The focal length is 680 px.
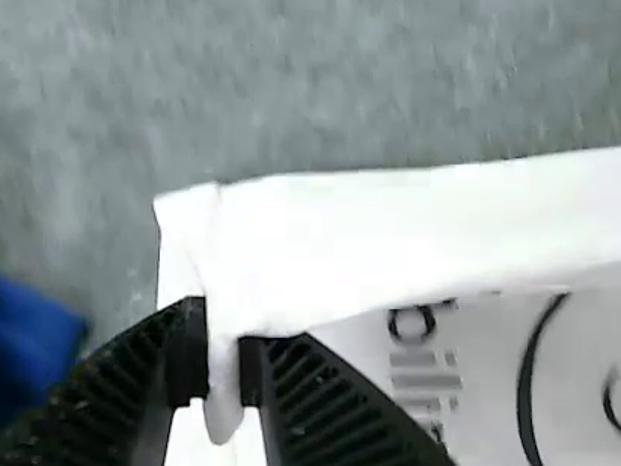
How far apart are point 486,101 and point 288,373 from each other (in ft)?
0.375

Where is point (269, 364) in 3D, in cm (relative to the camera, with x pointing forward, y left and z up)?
(11.6, 0.7, -2.2)

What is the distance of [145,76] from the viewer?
0.204 meters

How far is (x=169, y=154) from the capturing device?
19.9 cm

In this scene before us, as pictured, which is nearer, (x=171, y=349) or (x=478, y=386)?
(x=171, y=349)

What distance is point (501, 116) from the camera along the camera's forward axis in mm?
194

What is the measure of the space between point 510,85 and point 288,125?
6.2 cm

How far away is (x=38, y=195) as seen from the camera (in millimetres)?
200

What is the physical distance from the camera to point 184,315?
126 millimetres

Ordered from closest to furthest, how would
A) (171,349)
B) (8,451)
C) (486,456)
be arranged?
1. (8,451)
2. (171,349)
3. (486,456)

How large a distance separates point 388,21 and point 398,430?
13.7 cm

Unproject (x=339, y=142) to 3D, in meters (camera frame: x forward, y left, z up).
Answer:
(0.197, -0.008, 0.026)

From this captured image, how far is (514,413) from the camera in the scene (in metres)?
0.168

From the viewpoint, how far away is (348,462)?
0.297 feet

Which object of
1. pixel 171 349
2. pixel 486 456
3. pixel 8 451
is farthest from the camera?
pixel 486 456

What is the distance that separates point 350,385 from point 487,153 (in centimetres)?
10.5

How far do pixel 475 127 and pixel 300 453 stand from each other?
126 mm

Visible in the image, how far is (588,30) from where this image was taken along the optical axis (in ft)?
0.644

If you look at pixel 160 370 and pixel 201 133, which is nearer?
pixel 160 370

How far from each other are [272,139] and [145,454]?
0.386 ft

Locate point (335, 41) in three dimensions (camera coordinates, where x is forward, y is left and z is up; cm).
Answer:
(20.1, -0.7, 5.6)

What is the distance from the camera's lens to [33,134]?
0.203 meters
